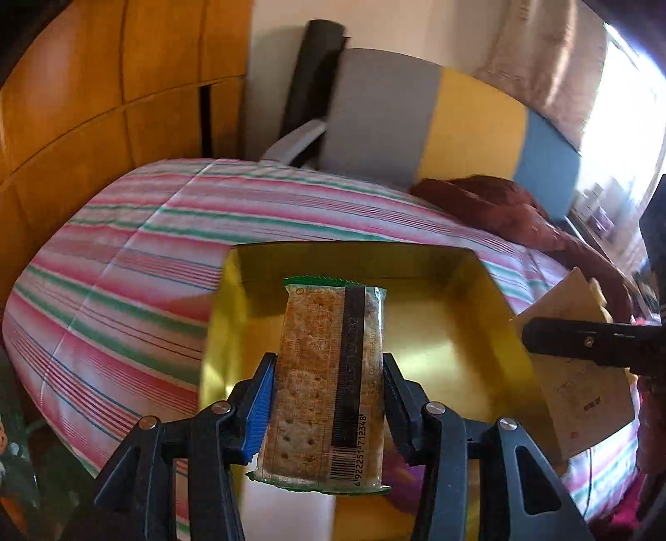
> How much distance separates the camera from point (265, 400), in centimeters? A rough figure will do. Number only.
9
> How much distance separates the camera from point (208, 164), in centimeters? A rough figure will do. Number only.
44
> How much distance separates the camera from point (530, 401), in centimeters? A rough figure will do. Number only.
17
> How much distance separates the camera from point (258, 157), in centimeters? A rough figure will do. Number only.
120
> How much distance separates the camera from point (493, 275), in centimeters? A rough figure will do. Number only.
32
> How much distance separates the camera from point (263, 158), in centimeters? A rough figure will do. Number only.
53
